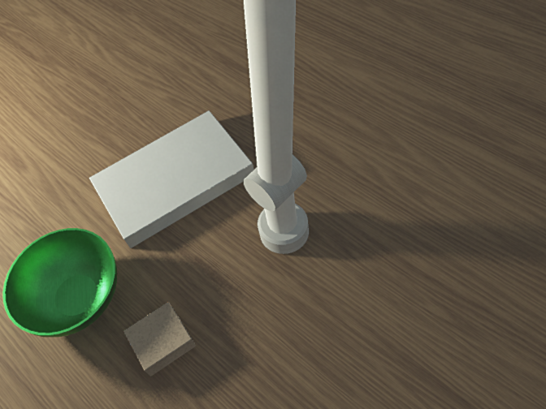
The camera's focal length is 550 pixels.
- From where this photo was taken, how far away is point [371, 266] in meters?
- 0.742 metres.
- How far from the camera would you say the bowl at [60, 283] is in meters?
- 0.771 metres.
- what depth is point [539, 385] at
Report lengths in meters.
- 0.644 metres.
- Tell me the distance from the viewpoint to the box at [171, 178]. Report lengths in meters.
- 0.818 metres.
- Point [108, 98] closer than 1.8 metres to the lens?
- Yes.
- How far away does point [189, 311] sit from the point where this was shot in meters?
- 0.734 metres.
